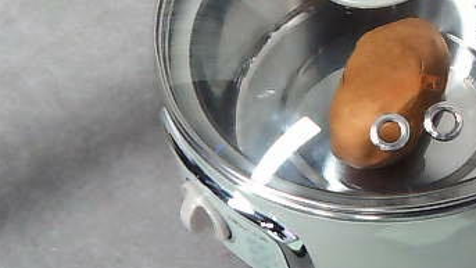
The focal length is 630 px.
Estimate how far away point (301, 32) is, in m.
0.43
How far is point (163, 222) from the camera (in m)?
0.44
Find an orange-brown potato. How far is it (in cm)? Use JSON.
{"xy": [396, 68], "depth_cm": 33.2}
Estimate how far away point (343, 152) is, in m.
0.35
